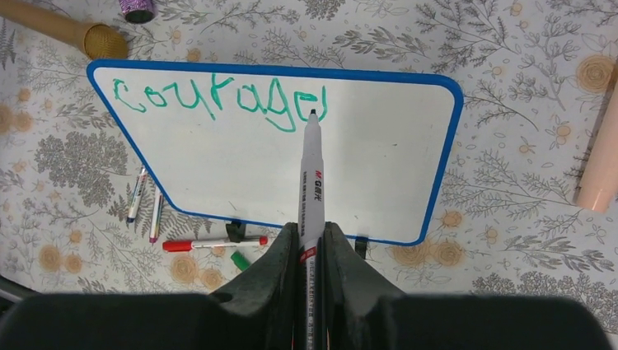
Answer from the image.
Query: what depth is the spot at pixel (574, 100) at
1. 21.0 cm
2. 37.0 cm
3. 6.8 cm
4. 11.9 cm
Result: 2.
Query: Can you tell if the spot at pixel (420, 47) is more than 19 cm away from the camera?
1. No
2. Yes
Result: 2.
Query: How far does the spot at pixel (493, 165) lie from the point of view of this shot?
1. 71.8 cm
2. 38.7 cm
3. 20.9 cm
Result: 2.
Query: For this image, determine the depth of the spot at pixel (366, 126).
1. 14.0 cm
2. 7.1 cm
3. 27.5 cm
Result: 3.
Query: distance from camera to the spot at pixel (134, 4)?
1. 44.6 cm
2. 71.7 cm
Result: 1.
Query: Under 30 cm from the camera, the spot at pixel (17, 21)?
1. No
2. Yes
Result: 1.
